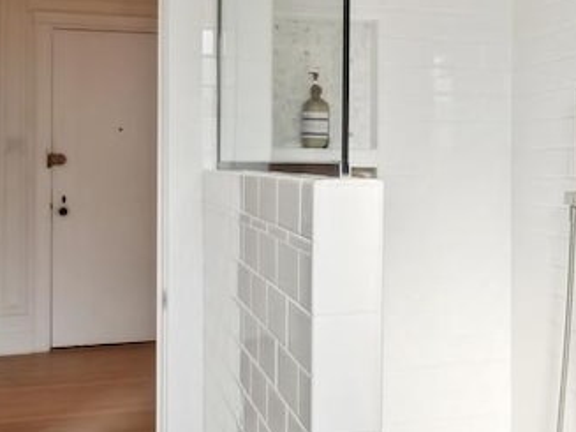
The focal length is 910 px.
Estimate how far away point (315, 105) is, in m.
1.292
